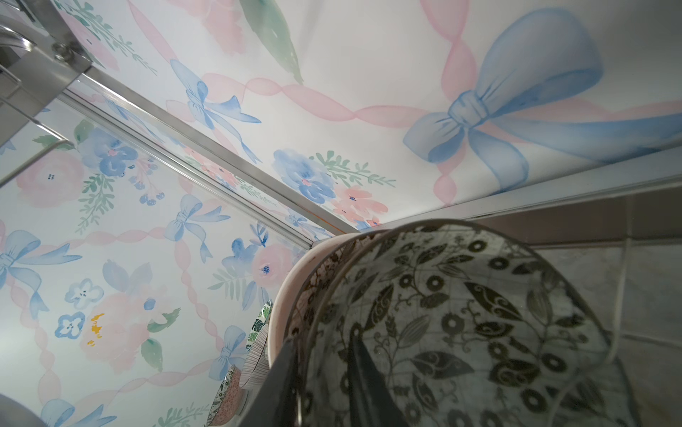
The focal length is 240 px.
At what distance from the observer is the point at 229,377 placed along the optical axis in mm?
593

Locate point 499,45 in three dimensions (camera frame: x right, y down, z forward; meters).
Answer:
(0.114, -0.100, 0.152)

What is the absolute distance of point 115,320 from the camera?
2.103 ft

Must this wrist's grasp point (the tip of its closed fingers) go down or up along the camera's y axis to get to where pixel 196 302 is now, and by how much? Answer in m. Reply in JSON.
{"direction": "down", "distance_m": 0.200}

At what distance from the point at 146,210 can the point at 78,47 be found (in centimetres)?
65.5

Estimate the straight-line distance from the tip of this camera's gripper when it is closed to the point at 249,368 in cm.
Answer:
49.3

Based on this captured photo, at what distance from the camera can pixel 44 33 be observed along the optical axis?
0.165 m

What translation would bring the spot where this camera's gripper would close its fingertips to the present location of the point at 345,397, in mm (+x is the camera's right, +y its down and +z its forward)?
(11, 25, 10)

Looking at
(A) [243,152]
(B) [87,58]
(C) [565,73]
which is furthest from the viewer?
(A) [243,152]

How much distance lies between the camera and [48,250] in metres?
0.616

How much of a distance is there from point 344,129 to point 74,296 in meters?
0.803

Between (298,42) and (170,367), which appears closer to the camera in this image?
(298,42)

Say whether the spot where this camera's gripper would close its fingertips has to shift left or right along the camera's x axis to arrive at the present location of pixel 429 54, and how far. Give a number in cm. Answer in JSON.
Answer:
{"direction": "right", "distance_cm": 8.1}

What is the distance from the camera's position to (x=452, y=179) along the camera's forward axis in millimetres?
268

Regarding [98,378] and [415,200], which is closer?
[415,200]

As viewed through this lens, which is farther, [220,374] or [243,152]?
[220,374]

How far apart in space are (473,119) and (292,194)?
16.4 cm

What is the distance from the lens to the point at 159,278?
2.285ft

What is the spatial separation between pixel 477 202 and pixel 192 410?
85.5 centimetres

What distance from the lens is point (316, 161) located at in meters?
0.381

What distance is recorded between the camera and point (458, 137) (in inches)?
8.72

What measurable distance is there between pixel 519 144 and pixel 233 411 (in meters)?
0.678

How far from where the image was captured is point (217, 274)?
75.4 cm

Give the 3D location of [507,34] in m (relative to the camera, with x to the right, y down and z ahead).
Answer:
(0.114, -0.103, 0.147)

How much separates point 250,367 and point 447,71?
56.4cm

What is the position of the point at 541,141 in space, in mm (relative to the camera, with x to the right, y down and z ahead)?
(172, -53, 187)

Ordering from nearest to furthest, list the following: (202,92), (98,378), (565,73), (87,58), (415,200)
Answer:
1. (565,73)
2. (87,58)
3. (415,200)
4. (202,92)
5. (98,378)
